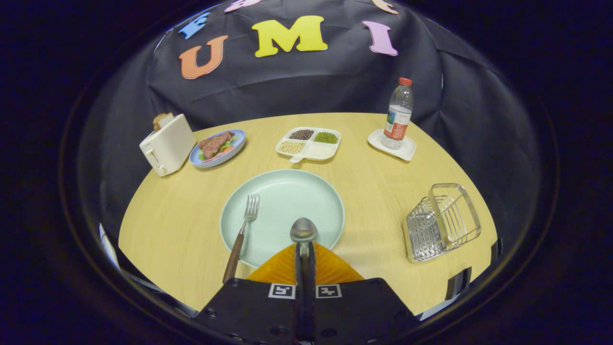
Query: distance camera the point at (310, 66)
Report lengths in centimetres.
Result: 55.5 cm
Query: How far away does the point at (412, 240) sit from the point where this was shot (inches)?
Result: 7.0 in
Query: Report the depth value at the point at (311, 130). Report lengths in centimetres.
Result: 47.4 cm
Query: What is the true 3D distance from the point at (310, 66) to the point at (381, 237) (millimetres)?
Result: 805 mm
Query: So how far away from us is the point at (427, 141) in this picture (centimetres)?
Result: 41.8 cm
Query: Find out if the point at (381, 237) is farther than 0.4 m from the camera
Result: no
